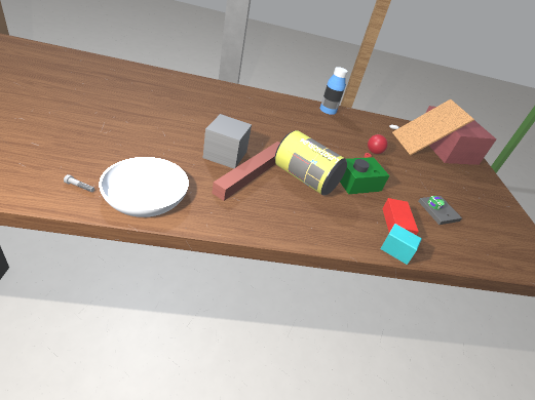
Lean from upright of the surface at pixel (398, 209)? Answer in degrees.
approx. 90 degrees

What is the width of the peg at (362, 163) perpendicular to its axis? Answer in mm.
approx. 27 millimetres

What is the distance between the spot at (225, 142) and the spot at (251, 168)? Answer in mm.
approx. 62 millimetres

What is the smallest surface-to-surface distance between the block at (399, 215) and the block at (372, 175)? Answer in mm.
approx. 44 millimetres

